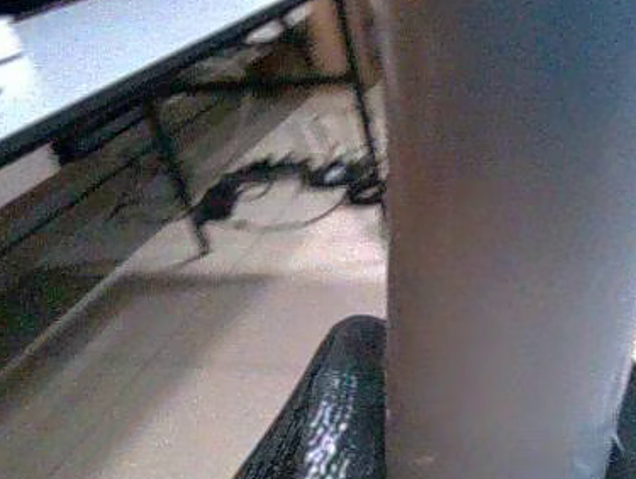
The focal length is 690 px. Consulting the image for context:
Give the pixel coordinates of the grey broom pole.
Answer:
(519,219)

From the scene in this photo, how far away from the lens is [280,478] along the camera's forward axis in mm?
63

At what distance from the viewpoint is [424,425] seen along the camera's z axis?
0.056 meters

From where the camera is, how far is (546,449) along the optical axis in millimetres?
53

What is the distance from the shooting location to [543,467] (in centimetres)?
5.4
